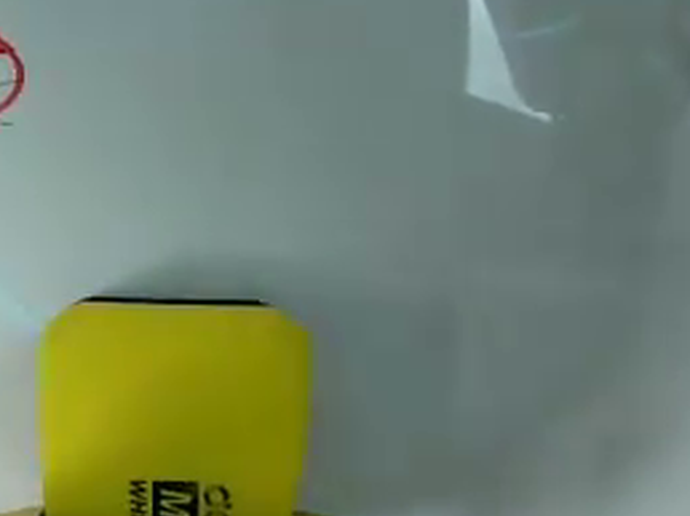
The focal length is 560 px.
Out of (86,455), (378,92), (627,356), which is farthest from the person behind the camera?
(627,356)

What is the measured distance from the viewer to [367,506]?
0.431 ft

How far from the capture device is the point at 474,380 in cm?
14.0

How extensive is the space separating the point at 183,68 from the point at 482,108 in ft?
0.250

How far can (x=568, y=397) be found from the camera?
0.490 feet

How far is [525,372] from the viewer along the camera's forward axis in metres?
0.145

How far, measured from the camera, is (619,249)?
0.156 meters

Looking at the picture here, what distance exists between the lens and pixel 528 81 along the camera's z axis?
0.147m

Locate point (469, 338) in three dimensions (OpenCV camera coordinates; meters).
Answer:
(0.032, 0.019, 0.139)

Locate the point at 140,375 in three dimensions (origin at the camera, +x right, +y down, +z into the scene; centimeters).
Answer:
(-3.2, 1.9, 8.5)

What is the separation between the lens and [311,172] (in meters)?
0.128

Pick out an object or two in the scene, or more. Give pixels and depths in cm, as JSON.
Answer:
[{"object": "yellow eraser", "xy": [177, 453], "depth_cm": 8.5}, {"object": "whiteboard", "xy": [421, 22], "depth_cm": 13.8}]

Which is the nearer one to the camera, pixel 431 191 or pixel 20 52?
pixel 20 52

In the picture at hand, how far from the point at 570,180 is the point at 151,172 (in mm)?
112

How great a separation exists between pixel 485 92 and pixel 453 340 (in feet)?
0.209

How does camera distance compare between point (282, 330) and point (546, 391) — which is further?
point (546, 391)

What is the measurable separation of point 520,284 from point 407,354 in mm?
36

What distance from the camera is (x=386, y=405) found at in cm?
13.3
